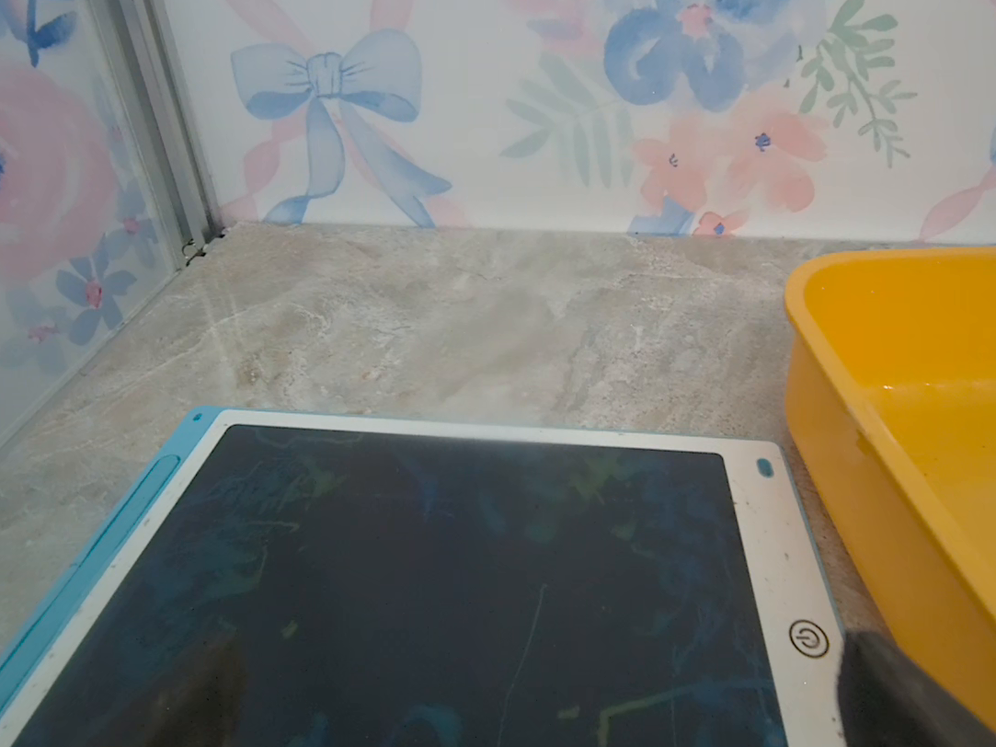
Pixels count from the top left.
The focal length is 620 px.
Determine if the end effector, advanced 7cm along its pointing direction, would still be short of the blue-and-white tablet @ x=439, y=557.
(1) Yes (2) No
1
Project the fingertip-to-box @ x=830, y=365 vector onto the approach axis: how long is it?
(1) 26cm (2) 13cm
2
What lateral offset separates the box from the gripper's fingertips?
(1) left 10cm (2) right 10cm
2
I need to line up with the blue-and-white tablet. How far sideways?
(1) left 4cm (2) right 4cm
1
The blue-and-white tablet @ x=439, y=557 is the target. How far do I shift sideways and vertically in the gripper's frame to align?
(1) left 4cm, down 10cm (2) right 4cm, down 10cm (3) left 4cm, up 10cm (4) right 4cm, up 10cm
1
